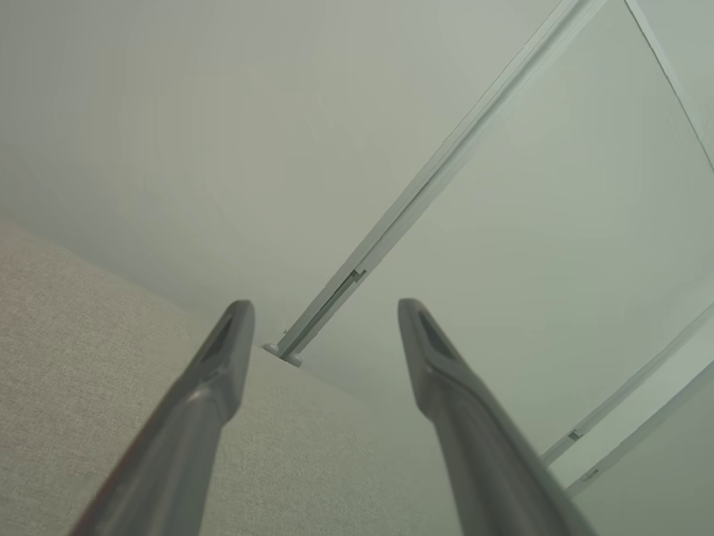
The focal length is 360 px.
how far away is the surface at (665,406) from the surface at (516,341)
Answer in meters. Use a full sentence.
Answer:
A straight line from the surface at (516,341) to the surface at (665,406) would be 0.537 m long.
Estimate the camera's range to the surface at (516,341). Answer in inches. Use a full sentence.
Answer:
The surface at (516,341) appears at a camera distance of 40.4 in.
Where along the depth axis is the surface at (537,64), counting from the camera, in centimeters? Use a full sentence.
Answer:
In this image, the depth of the surface at (537,64) is roughly 68.9 cm.
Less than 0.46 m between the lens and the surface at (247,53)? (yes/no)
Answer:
no
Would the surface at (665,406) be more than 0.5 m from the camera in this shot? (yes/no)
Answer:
yes
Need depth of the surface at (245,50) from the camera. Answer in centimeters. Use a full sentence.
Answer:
Seen from the camera, the surface at (245,50) lies at a depth of 60.3 cm.
